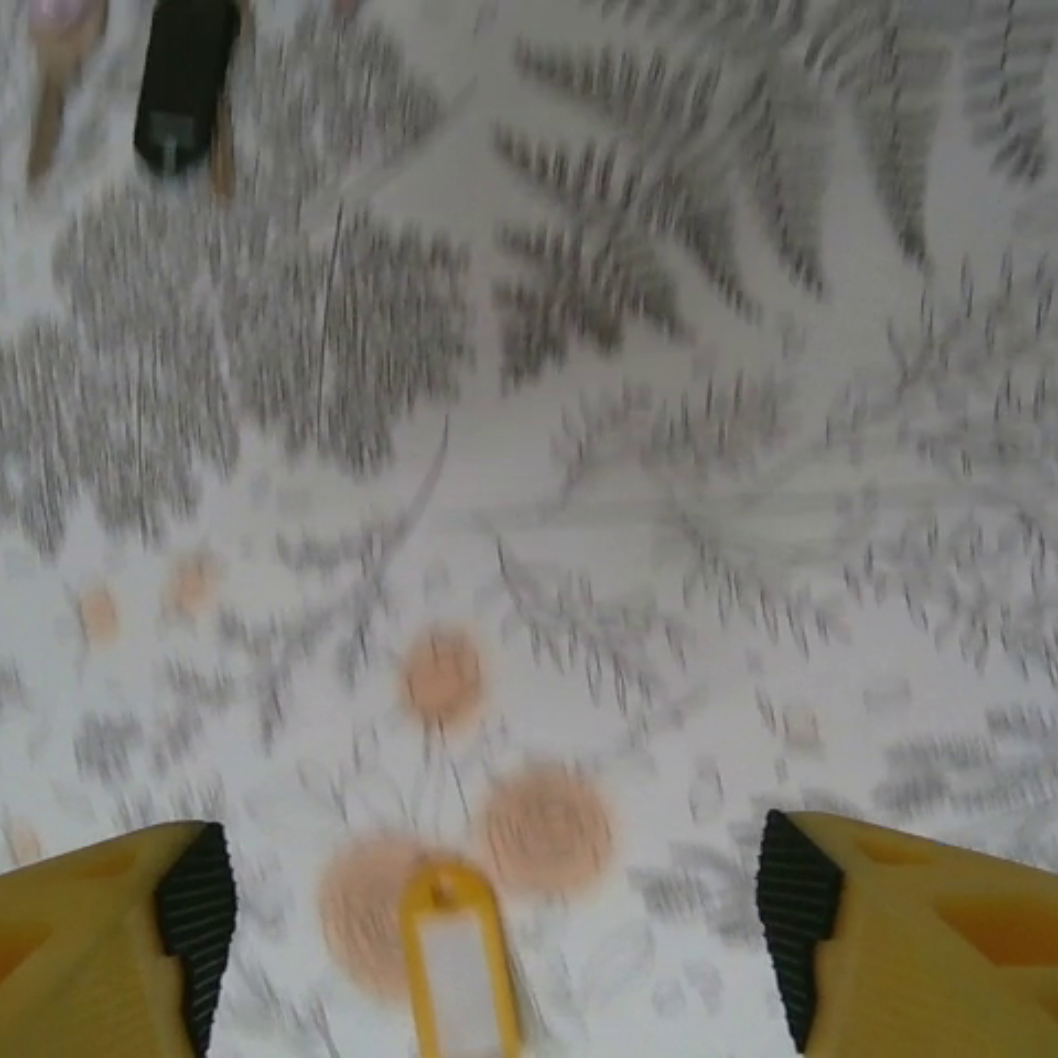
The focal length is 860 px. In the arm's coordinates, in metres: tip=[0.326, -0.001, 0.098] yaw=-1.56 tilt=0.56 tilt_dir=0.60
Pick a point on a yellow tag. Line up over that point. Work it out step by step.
Yellow tag: pixel (450, 926)
Where the gripper would land: (630, 707)
Gap right in the image ≈ -0.040 m
Gap up in the image ≈ -0.049 m
Image right, in the arm's axes = (cos(yaw), sin(yaw)) = (cos(-1.56), sin(-1.56)) = (0.011, -1.000)
Image up, in the arm's axes = (-sin(yaw), cos(yaw)) = (1.000, 0.011)
Move = gap right × image right + gap up × image up = -0.040 × (0.011, -1.000) + (-0.049) × (1.000, 0.011) = (-0.049, 0.039) m
Goal = tip + move = (0.326, -0.001) + (-0.049, 0.039) = (0.277, 0.038) m
Length of the move = √((-0.049)² + 0.039²) = 0.063 m
Already lined up (within 0.02 m)? 0.063 ≥ 0.02, so no
